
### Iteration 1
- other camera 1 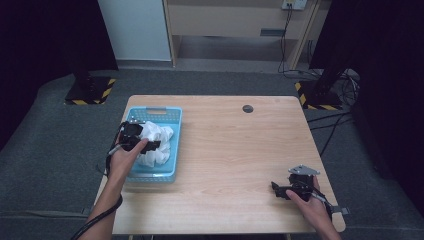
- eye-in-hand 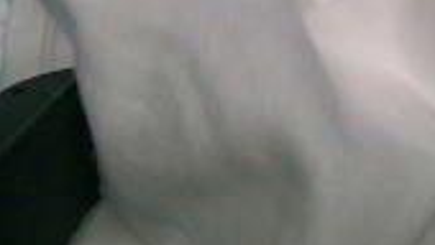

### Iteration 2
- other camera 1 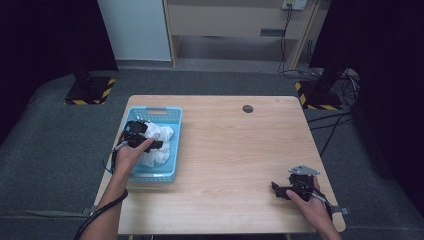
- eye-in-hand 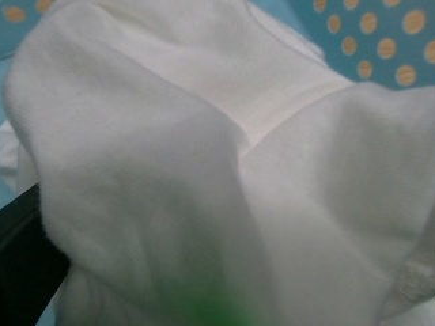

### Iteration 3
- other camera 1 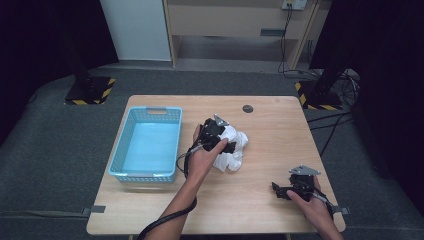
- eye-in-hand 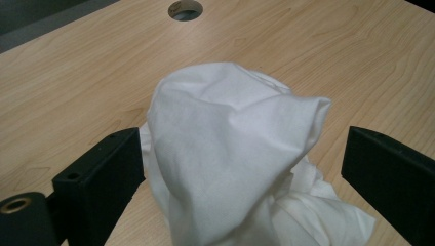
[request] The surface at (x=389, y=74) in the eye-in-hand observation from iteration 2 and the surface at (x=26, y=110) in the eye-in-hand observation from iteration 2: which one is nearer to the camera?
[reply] That would be the surface at (x=26, y=110) in the eye-in-hand observation from iteration 2.
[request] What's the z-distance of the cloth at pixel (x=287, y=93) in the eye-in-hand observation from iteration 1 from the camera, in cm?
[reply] I'd say 6.7 cm.
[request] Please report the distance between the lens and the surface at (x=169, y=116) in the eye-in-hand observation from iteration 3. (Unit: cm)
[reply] Close to 10.9 cm.
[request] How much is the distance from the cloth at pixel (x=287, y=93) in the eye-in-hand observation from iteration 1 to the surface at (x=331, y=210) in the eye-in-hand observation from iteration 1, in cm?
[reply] roughly 1.5 cm
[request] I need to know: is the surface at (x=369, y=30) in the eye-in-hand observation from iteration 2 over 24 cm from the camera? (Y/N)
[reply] N
